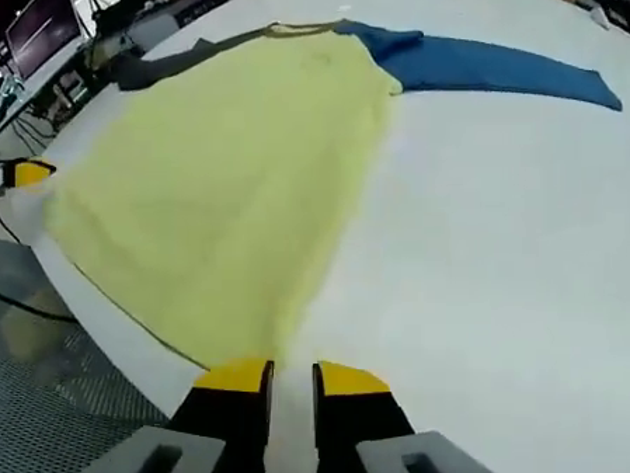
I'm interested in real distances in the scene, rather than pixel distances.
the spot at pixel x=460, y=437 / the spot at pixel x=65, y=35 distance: 0.988 metres
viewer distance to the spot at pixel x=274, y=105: 0.254 metres
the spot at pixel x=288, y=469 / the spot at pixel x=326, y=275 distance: 0.102 metres
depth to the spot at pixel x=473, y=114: 0.206 metres
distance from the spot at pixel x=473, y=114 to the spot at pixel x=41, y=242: 0.475 metres
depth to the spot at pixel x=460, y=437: 0.100 metres
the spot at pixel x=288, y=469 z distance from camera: 0.106 metres
